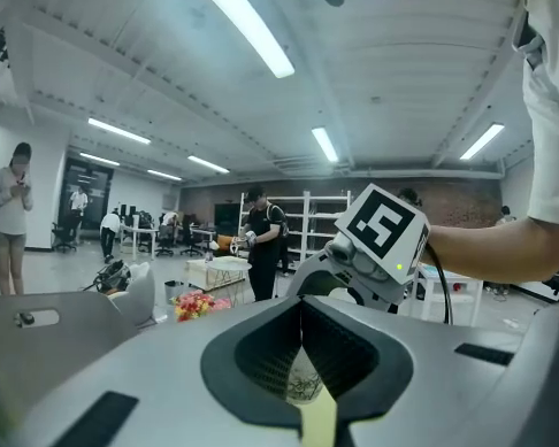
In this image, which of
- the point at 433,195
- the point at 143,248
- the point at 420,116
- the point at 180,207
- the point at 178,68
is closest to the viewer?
the point at 178,68

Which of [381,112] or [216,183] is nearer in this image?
[381,112]

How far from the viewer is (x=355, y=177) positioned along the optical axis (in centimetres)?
416.0

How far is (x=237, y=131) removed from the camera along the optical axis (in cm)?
314.8

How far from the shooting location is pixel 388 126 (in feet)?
7.73

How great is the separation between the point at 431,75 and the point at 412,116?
870 mm

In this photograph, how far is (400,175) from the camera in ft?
11.48

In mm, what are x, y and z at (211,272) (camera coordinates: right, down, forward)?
(-1103, 797, 2728)

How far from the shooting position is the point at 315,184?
4675mm

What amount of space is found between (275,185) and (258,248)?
3563 mm

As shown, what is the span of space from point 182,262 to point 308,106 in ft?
14.44

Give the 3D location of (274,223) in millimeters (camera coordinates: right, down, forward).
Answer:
(-57, 1, 1893)

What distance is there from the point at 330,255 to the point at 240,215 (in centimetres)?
505.8

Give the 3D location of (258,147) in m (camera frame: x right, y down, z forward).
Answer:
(-0.511, -1.716, 3.753)

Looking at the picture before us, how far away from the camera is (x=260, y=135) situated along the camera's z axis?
332.3 centimetres

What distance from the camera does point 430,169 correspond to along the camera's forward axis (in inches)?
119.72

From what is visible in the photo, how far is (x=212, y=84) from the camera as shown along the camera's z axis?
1.94 meters

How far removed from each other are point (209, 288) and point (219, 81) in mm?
3076

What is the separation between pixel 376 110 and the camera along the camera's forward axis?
6.705ft

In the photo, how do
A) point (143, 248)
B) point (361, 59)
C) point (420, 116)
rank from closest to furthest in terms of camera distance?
1. point (361, 59)
2. point (420, 116)
3. point (143, 248)

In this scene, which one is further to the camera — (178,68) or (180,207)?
(180,207)

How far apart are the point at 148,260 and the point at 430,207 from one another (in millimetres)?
6892
